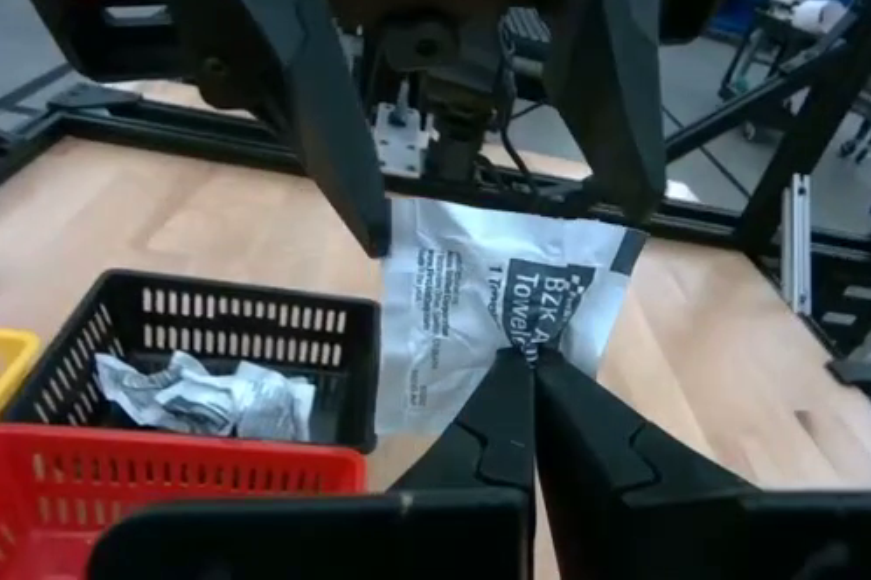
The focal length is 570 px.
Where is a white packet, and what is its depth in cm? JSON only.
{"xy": [501, 280], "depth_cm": 10.6}
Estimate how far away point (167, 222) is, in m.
0.449
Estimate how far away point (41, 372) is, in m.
0.251
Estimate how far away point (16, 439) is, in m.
0.221
